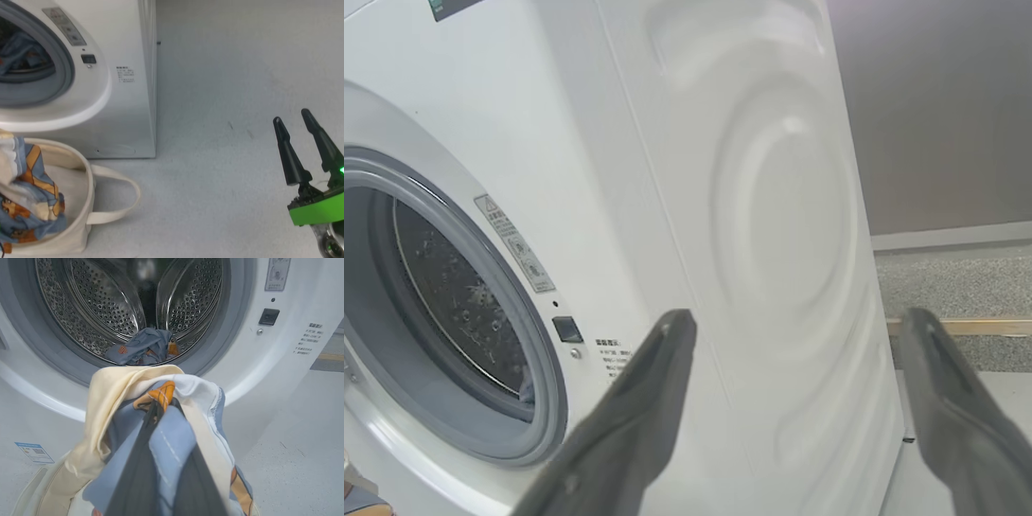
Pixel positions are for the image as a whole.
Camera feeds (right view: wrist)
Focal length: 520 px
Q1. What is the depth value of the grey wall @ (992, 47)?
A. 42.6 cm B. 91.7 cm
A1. B

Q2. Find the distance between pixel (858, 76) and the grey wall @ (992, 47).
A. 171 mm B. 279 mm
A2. B

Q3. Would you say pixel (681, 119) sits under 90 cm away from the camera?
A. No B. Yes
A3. B

